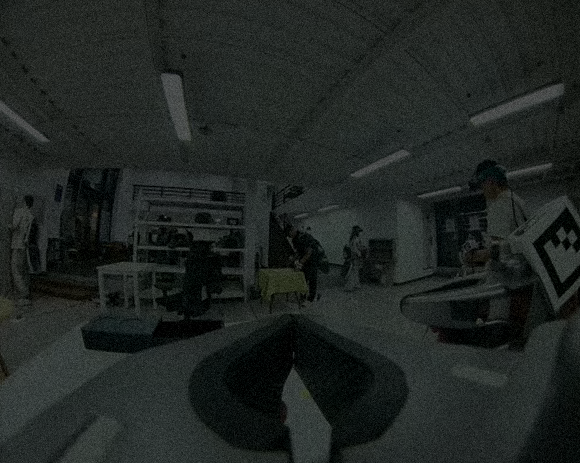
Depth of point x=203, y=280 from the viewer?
From the viewpoint of this photo, point x=203, y=280 is 6.2 ft away.

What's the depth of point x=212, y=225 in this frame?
Point x=212, y=225 sits 10.0 ft from the camera.

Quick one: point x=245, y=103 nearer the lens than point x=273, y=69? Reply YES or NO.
NO

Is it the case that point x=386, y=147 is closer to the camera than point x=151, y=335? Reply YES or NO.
NO

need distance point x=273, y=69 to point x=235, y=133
Taking depth into account, point x=273, y=69 and point x=235, y=133 are 4.6 ft apart.

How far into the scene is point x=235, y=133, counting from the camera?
From the lens, point x=235, y=133 is about 8.8 ft away.

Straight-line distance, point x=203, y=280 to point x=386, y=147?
The 3D distance between point x=203, y=280 and point x=386, y=147 comes to 11.9 ft.

